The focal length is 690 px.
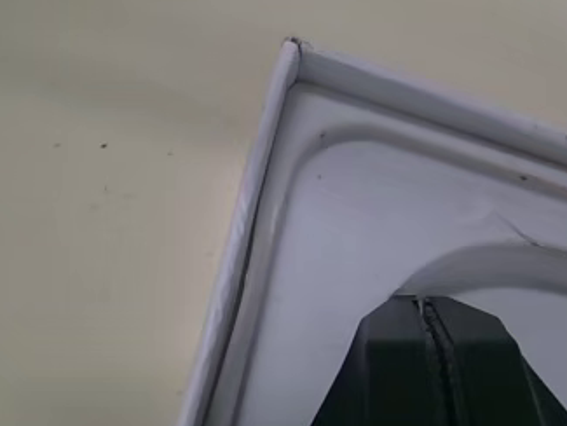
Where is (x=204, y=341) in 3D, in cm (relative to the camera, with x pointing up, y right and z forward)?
(-1.7, -1.0, 8.9)

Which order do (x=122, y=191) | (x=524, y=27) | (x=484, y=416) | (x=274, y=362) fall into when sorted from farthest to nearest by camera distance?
1. (x=524, y=27)
2. (x=122, y=191)
3. (x=274, y=362)
4. (x=484, y=416)

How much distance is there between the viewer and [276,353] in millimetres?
90

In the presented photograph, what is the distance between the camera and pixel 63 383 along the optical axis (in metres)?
0.099

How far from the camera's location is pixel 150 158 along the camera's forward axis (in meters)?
0.119

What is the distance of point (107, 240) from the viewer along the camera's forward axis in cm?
11.1

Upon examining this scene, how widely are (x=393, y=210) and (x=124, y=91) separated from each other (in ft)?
0.172

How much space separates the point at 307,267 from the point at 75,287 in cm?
3.6

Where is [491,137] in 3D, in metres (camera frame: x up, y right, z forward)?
(0.012, 0.034, 0.110)

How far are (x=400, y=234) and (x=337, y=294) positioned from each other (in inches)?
0.54

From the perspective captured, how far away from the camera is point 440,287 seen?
0.102 meters

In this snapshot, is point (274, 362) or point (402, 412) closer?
point (402, 412)

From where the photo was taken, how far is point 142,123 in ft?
0.398

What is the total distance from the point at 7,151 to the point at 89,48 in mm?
24

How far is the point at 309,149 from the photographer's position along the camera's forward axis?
0.103 meters

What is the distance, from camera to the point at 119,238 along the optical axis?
11.1 cm

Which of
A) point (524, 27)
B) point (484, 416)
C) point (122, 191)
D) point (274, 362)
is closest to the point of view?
point (484, 416)

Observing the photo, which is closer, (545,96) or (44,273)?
(44,273)

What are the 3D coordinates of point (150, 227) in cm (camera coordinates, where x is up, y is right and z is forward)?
(-0.3, -2.1, 11.3)

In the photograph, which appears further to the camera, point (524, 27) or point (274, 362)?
point (524, 27)

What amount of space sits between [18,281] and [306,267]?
0.043 meters

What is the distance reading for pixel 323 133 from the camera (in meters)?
0.105
